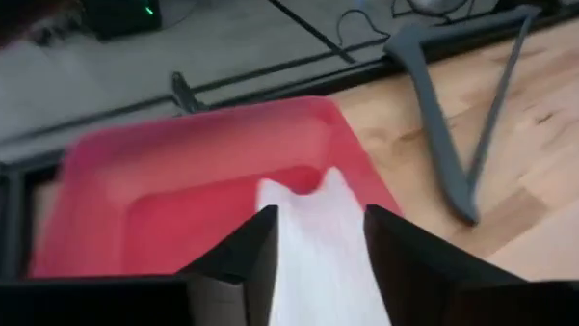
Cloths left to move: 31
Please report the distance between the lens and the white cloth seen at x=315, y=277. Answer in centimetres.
21.4 centimetres

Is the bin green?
No, it's red.

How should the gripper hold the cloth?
Pinch it firmly between the fingers.

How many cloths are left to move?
There are 31 cloths left to move.

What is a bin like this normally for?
Holding and storing things.

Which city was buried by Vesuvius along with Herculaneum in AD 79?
Pompeii was buried by the eruption of Vesuvius in AD 79.

